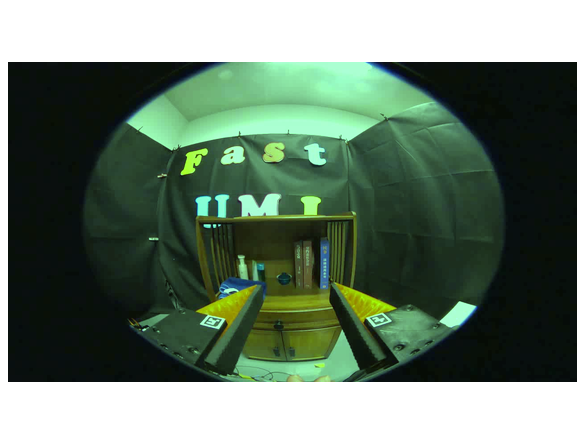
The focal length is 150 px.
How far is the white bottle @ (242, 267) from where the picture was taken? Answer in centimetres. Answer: approx. 67.0 centimetres
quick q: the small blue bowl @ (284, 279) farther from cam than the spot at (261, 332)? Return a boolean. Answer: true
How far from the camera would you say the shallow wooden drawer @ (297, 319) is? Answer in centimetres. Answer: approx. 45.5 centimetres
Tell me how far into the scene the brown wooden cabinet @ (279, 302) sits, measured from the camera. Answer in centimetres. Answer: approx. 52.0 centimetres
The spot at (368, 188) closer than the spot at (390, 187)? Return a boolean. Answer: false
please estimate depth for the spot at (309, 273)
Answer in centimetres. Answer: approx. 65.0 centimetres
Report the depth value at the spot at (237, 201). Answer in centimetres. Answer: approx. 110.9 centimetres
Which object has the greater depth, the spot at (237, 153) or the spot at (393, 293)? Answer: the spot at (237, 153)
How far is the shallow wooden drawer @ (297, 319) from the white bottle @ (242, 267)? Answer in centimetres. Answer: approx. 38.9 centimetres
